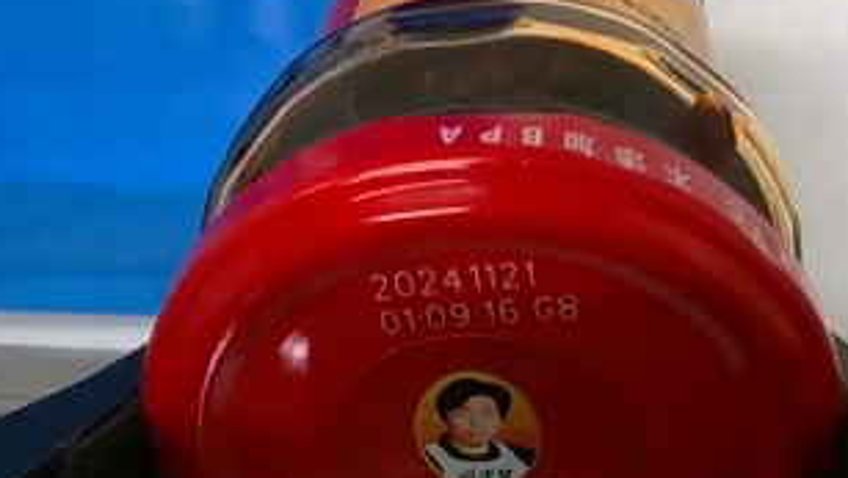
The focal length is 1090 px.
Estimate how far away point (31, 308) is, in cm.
29.6
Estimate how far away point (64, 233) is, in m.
0.35
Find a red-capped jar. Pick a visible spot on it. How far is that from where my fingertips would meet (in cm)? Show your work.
Where the fingertips would meet: at (512, 319), depth ≈ 14.9 cm
Red-capped jar: at (493, 382), depth ≈ 9.1 cm
Forward = object depth - fingertip depth = 9.1 - 14.9 = -5.8 cm
Right of the fingertips ≈ 0.1 cm
Down from the fingertips ≈ -0.1 cm
Straight-line distance = sqrt(forward^2 + right^2 + down^2) = sqrt((-5.8)^2 + 0.1^2 + (-0.1)^2) = 5.8 cm
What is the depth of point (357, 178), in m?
0.08
